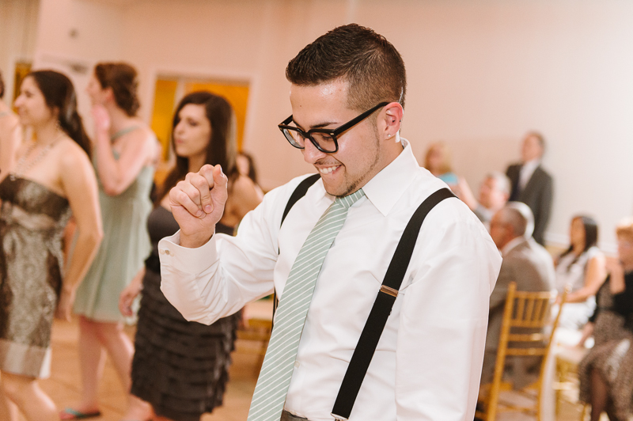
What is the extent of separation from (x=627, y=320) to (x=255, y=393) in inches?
130

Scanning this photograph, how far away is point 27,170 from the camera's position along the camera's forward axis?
2.38 metres

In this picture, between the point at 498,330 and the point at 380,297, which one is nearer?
the point at 380,297

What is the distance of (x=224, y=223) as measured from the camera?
249 cm

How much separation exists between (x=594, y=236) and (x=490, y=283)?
4610 mm

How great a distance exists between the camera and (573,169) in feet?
22.2

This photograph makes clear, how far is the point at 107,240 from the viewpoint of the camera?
3.37m

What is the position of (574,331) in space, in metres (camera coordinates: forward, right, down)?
(4.89, 2.20, 1.04)

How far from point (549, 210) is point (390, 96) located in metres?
6.11

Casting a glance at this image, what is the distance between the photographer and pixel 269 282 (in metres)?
1.53

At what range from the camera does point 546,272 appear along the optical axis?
11.7ft

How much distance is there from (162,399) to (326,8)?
21.8ft

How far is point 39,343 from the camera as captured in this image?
92.1 inches

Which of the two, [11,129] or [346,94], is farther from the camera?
[11,129]

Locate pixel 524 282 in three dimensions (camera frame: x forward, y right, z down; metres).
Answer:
(3.51, 1.27, 0.44)

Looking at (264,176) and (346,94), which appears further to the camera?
(264,176)

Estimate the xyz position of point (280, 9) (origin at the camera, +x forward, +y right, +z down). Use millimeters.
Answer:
(8156, -512, -2862)

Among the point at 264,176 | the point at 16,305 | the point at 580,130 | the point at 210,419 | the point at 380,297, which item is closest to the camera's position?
the point at 380,297

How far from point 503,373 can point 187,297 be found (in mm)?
2828

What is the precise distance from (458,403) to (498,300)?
253 cm

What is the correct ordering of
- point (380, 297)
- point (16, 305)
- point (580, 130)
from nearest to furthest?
point (380, 297), point (16, 305), point (580, 130)

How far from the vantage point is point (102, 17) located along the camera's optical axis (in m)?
6.70

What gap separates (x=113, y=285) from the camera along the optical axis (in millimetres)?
3270
